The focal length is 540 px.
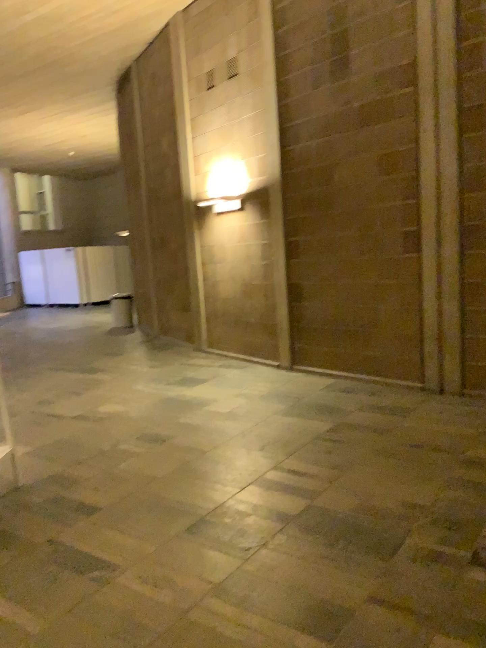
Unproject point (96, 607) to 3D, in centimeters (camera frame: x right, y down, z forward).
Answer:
(-62, 124, 230)

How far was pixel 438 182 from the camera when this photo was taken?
16.0ft

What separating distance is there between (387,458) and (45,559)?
2236 millimetres

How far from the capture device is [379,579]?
2367mm

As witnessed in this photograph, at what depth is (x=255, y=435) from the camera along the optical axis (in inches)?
170

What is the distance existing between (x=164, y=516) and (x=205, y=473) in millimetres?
609

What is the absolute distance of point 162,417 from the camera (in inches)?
193

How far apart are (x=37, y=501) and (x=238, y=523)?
133 centimetres

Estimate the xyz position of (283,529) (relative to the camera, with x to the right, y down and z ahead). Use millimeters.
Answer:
(221, 1126, 2850)

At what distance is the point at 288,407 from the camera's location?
16.3 ft

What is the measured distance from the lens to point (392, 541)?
2.66 m

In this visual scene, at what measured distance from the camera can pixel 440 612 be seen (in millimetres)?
2146

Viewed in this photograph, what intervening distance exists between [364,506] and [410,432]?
4.13ft

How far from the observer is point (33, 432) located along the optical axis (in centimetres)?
472

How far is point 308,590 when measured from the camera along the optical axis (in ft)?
7.64

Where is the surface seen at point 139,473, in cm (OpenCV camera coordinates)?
(-71, 108, 370)

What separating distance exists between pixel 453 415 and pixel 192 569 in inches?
110
